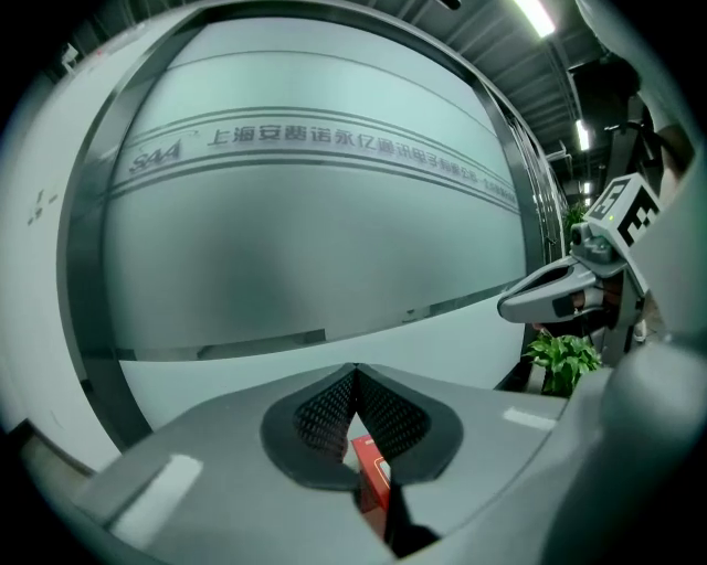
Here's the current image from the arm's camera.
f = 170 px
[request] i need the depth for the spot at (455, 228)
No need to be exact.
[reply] 53 cm or so.
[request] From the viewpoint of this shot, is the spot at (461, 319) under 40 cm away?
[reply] No
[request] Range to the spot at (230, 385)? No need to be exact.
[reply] 30 cm, roughly.
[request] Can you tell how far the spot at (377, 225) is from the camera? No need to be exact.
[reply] About 42 cm from the camera.
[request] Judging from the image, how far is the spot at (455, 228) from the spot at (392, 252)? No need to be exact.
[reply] Best guess: 30 cm.
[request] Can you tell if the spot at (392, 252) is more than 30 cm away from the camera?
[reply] Yes
